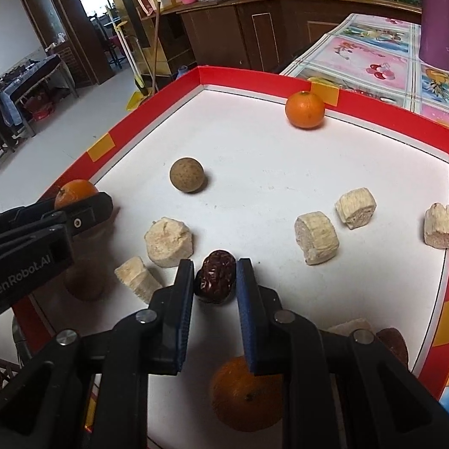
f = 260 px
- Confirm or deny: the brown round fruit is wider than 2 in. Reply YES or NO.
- NO
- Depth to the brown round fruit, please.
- About 6.4 in
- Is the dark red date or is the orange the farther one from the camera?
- The dark red date
